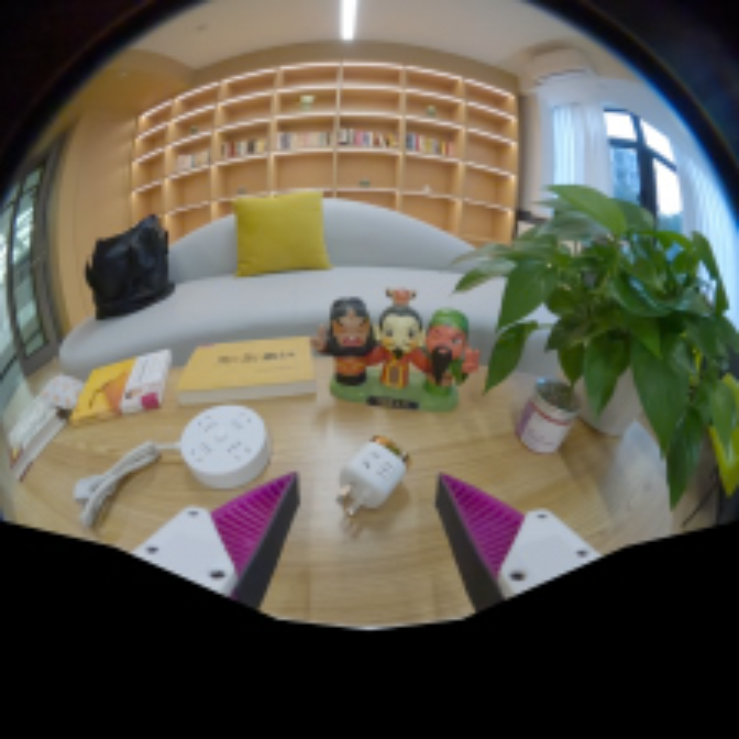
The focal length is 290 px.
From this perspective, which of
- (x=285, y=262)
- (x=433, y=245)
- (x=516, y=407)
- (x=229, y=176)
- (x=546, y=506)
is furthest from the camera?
(x=229, y=176)

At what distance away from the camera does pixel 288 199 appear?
1032 millimetres

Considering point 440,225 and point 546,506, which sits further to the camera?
point 440,225

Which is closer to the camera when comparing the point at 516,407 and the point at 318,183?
the point at 516,407

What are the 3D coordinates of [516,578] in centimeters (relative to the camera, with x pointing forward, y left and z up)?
(6.1, -4.5, -6.5)

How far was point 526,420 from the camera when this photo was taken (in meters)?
0.31

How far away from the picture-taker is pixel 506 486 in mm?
262

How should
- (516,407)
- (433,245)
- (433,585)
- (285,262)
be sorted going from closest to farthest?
(433,585) < (516,407) < (285,262) < (433,245)

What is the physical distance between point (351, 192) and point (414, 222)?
1.38 metres

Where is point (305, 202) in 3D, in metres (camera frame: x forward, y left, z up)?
(1.056, 0.274, 0.700)

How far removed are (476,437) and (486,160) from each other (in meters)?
3.06

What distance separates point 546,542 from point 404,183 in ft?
9.25

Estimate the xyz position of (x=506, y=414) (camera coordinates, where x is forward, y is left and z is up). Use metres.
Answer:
(0.362, -0.187, -0.062)

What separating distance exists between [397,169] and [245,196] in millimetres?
1371

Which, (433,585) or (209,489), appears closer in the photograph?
(433,585)

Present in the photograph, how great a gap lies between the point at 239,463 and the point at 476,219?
3038 millimetres

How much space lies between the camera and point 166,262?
2.763ft

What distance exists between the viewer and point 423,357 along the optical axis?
371 millimetres

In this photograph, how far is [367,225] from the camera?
3.877 feet

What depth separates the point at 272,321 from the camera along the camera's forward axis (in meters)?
0.75

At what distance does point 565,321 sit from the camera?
0.31 m

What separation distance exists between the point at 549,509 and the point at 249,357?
1.447 ft

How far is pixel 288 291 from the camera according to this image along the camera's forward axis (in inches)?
35.05
